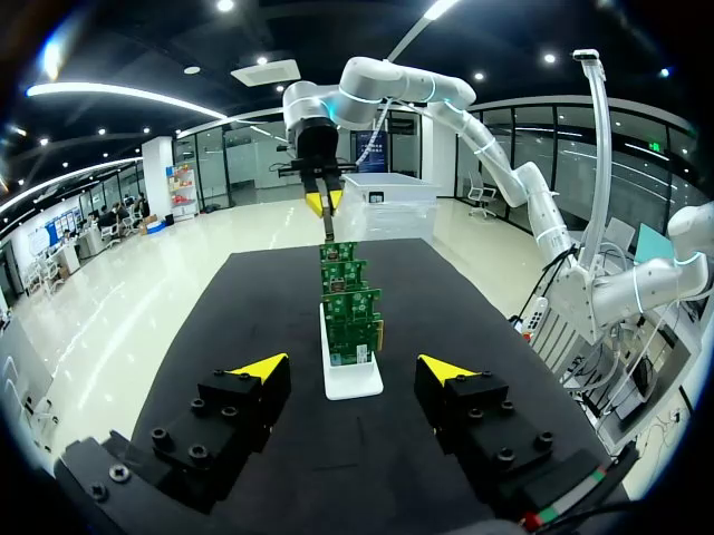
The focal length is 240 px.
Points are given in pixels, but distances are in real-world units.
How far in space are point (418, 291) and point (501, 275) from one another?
2137mm

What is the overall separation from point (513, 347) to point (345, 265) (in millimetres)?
339

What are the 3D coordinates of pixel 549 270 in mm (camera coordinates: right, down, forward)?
(589, -3, 550)

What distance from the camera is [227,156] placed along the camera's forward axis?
4599 mm

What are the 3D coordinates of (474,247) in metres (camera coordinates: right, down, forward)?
(1.539, -0.310, 2.847)

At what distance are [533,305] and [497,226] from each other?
3.936m

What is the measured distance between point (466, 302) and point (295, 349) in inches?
14.63

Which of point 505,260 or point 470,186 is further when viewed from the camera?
point 470,186

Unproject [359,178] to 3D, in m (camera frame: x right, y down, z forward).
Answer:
(0.012, -1.192, 2.869)

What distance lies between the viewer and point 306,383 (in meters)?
0.309

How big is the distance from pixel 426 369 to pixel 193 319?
0.523 metres

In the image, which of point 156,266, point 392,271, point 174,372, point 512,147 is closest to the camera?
point 174,372

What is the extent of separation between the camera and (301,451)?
0.213 m

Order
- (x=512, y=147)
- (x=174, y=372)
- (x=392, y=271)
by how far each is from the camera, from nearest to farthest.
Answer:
(x=174, y=372), (x=392, y=271), (x=512, y=147)

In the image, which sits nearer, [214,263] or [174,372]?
[174,372]

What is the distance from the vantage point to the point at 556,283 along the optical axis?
0.513 meters

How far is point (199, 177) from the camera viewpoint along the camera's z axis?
4.600 metres

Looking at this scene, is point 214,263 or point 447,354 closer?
point 447,354

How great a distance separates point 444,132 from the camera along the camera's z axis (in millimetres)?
4600

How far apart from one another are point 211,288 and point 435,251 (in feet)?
2.267

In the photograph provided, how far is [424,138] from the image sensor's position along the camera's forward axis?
479.4cm

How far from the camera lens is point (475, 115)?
13.113 ft

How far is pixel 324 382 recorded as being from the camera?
313 millimetres
